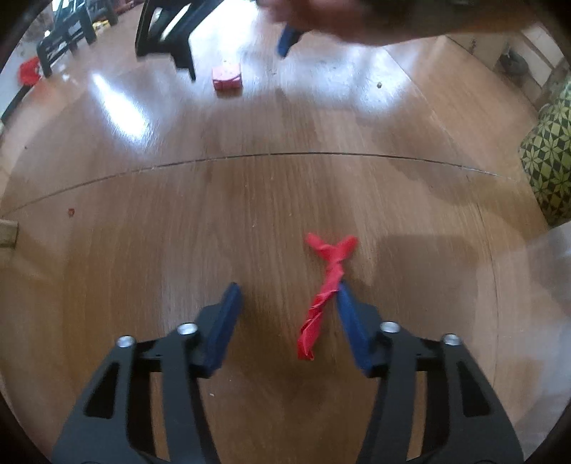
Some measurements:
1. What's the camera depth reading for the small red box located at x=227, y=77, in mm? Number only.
175
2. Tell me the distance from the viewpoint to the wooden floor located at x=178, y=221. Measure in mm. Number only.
136
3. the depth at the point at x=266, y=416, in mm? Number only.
99
